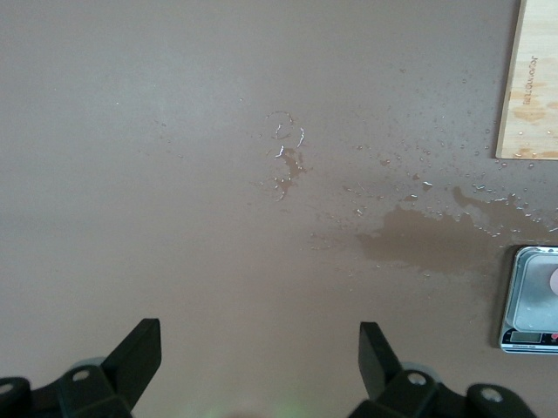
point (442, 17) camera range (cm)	51
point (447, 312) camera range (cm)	62
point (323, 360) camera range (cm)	64
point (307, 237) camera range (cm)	59
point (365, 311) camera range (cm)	62
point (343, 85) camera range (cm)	54
